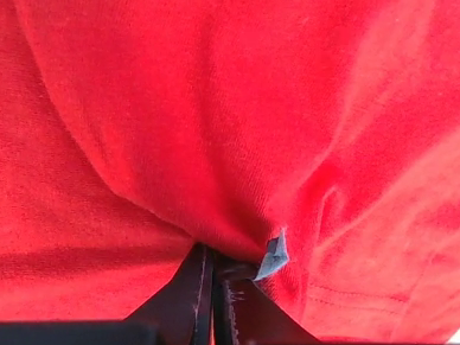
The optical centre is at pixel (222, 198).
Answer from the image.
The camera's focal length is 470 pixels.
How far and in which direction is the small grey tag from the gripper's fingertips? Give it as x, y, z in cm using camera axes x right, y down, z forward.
(2.0, 0.0, -0.5)
